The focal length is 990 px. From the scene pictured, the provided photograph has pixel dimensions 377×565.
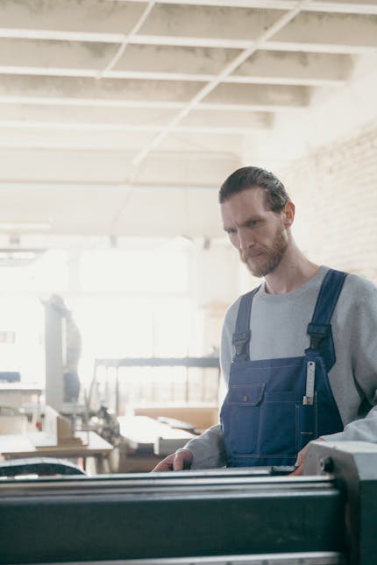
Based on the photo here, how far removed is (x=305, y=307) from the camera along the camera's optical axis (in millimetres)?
2464

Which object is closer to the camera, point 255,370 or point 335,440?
point 335,440

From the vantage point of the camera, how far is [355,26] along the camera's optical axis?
8.41m

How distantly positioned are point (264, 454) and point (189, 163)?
11050 millimetres

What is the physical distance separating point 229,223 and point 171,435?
4.15m

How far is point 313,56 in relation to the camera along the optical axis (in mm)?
9444

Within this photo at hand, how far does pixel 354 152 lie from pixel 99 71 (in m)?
2.77

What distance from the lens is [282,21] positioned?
25.2 feet

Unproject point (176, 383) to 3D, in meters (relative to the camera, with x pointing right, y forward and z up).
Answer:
(-0.20, 16.72, -1.71)

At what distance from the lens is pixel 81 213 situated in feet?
44.6

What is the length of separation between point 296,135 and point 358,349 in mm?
9115

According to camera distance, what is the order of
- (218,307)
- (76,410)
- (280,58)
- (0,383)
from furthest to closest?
(218,307) → (0,383) → (280,58) → (76,410)

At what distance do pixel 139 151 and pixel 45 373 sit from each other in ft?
23.6

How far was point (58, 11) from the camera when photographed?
25.8ft

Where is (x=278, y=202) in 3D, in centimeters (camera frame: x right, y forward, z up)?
(24, 260, 21)

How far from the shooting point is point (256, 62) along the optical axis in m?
9.26

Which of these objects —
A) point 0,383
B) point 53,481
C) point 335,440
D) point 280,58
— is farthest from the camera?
point 0,383

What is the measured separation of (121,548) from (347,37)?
7554 mm

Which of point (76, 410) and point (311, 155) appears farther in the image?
point (311, 155)

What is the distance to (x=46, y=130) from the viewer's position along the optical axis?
12032 millimetres

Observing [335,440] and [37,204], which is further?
[37,204]

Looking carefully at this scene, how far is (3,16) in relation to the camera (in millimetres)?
7817

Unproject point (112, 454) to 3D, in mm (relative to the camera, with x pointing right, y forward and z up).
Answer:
(-519, 6741, -1176)
